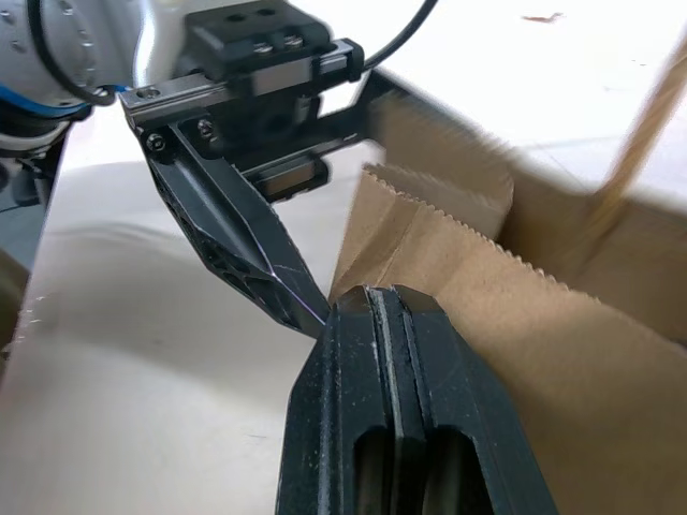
- Is it the case that pixel (224, 192) is closer to the camera than pixel (320, 60)?
- Yes.
- Please tell me the depth of pixel (265, 290) as seen from the camera.
- Roughly 0.104 m.
- Pixel (205, 442) and pixel (408, 180): which of them is farther from the lens?
- Pixel (205, 442).
- From the camera's point of view, is pixel (163, 396) more than 0.4 m away?
- No.
- Tell me how far into the scene pixel (423, 203) sits, measured from the camera.
- Roughly 0.102 m.
- How much is the distance from pixel (408, 180) to pixel (265, 290)?
- Roughly 0.049 m.
